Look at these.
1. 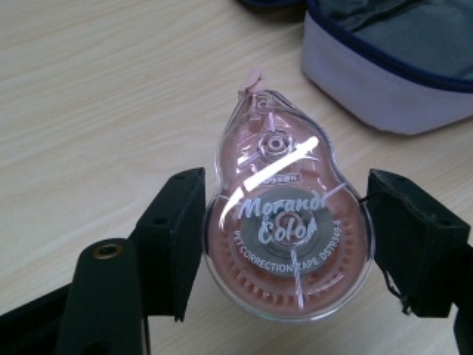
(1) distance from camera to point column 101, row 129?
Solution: I'd say 20.2 cm.
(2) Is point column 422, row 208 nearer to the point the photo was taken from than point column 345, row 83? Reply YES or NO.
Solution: YES.
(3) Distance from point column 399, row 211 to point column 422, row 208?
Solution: The distance is about 0.7 cm.
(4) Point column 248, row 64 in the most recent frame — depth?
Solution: It's 22.4 cm away.
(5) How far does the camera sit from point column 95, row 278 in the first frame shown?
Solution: 6.2 cm.
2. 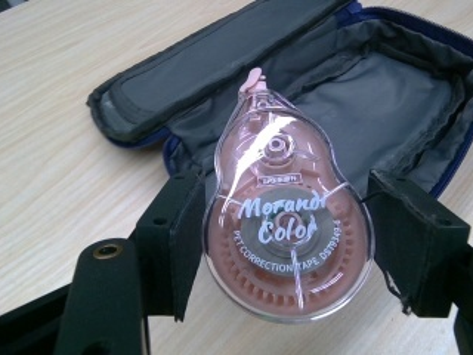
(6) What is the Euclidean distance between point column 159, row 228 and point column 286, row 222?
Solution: approx 3.0 cm
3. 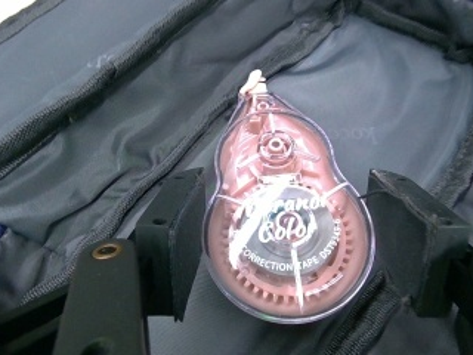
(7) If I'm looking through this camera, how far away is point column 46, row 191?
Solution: Estimated at 11.8 cm.
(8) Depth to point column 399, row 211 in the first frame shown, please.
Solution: It's roughly 8.1 cm from the lens.
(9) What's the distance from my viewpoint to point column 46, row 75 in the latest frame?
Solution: The depth is 13.5 cm.
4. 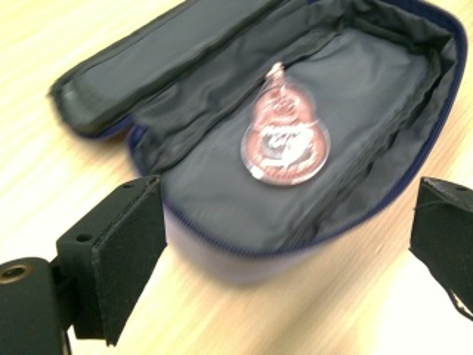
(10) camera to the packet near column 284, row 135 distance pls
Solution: That's 20.7 cm.
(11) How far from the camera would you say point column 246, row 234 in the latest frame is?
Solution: Around 18.4 cm.
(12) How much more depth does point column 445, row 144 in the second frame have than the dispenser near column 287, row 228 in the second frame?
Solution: It's 11.9 cm deeper.
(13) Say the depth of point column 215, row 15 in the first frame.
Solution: It's roughly 25.7 cm from the lens.
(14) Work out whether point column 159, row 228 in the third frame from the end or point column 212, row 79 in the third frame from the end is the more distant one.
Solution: Point column 212, row 79 in the third frame from the end is further.
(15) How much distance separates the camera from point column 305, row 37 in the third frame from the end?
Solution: 23.4 cm, roughly.
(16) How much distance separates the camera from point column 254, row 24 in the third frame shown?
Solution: 14.2 cm, roughly.
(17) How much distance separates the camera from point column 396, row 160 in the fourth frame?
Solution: It's roughly 18.5 cm from the lens.
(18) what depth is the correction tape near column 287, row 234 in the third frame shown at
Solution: 7.5 cm from the camera.
